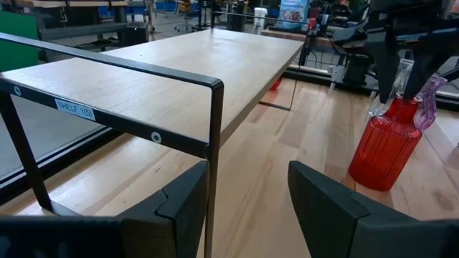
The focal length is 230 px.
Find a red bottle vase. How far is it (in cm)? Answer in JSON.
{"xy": [391, 137], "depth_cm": 27.9}
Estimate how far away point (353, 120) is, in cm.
49.4
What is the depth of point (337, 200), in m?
0.069
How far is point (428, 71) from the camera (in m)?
0.265
